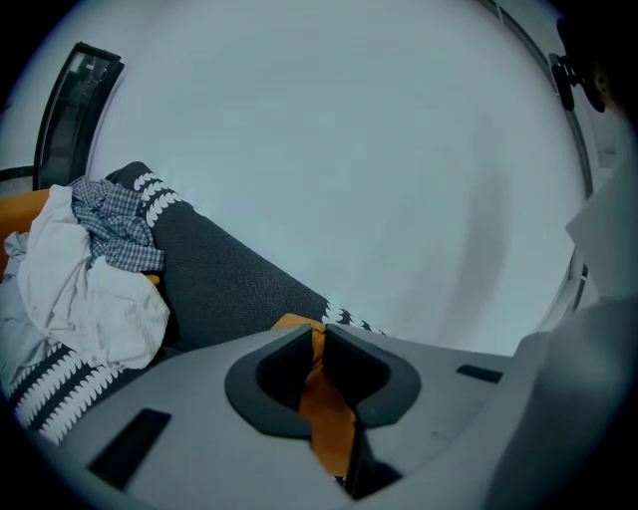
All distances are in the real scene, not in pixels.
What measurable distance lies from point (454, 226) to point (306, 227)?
36.5 centimetres

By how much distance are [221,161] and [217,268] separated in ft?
0.81

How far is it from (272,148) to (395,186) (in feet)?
0.90

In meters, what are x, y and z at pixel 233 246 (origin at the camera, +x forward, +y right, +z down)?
(0.302, -0.181, -0.013)

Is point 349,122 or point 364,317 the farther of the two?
point 364,317

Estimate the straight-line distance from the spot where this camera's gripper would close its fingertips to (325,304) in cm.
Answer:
22.4

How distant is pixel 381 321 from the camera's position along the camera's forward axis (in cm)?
37.4

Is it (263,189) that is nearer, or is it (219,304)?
(219,304)

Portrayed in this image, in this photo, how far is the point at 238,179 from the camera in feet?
0.97

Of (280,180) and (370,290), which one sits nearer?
(280,180)

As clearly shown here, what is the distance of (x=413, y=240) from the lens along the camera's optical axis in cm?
31.4

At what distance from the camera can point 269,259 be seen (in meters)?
0.34

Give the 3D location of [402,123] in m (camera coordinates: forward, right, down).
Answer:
(0.241, 0.187, -0.285)

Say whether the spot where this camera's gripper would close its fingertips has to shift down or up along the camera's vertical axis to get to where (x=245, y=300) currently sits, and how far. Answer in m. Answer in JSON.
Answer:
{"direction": "down", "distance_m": 0.041}

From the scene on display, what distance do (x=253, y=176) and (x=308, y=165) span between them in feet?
0.40

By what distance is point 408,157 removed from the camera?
264 mm

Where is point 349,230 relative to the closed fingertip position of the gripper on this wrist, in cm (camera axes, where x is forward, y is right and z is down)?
(20.6, 6.1, -10.1)

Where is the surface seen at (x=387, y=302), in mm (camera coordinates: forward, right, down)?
(358, 182, 129)

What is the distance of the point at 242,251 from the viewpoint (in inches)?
12.06

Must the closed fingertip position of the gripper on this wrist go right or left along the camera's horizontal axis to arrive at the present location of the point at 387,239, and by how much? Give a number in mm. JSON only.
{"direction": "right", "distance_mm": 149}

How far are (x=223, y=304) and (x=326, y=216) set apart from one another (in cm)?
27.9

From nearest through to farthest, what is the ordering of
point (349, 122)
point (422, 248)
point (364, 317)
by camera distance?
point (349, 122) → point (422, 248) → point (364, 317)

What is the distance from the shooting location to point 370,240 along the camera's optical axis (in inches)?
12.59

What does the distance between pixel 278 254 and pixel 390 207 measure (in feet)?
0.88

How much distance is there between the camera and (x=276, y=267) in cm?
33.4

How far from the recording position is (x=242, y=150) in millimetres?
278

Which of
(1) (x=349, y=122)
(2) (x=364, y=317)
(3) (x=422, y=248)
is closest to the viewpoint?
(1) (x=349, y=122)
